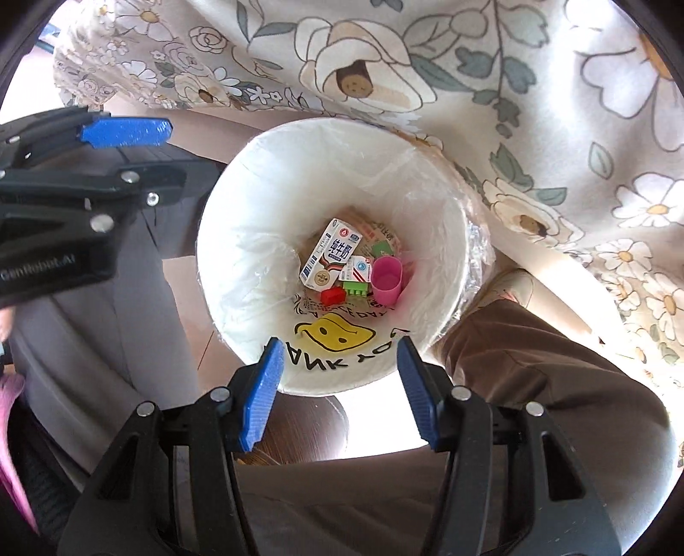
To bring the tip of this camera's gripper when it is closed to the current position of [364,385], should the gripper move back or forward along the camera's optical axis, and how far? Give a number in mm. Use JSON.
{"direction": "forward", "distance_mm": 74}

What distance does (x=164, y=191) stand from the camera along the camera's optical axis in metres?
0.08

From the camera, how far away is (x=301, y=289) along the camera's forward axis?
41.1cm

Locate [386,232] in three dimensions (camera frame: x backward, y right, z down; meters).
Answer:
(-0.439, 0.080, -0.082)

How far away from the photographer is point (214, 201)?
8.98 inches

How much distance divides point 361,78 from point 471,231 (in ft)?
0.46

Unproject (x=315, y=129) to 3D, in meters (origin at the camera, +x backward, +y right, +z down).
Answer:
(-0.220, -0.023, -0.144)

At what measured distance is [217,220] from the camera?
0.24 meters

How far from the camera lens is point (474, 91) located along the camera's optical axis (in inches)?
2.88

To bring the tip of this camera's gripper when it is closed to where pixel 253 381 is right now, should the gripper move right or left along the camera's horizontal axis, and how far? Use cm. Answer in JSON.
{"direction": "left", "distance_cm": 3.1}

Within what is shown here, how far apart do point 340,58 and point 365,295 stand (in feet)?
1.25

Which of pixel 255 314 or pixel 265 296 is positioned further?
pixel 265 296

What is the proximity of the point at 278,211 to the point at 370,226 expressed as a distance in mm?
171

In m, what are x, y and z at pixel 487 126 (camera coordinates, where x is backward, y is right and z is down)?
(-0.093, 0.070, -0.073)

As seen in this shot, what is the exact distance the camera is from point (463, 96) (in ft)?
0.27

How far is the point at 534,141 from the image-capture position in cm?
7.4

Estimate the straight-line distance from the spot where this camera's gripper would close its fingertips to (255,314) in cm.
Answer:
16.1

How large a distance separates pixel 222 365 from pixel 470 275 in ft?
2.09

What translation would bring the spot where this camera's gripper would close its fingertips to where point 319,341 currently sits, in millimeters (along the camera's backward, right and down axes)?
(-165, -23, 32)

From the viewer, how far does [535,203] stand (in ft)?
0.39

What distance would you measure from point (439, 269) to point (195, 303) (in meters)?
0.62

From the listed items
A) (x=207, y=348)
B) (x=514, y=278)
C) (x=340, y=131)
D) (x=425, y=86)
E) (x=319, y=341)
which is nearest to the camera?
(x=425, y=86)

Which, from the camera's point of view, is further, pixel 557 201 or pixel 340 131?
pixel 340 131

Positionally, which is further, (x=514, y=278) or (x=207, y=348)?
(x=207, y=348)

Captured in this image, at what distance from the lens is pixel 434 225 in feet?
0.81

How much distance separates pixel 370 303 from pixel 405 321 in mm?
146

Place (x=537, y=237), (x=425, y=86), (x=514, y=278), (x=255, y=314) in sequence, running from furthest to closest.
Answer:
(x=514, y=278), (x=255, y=314), (x=537, y=237), (x=425, y=86)
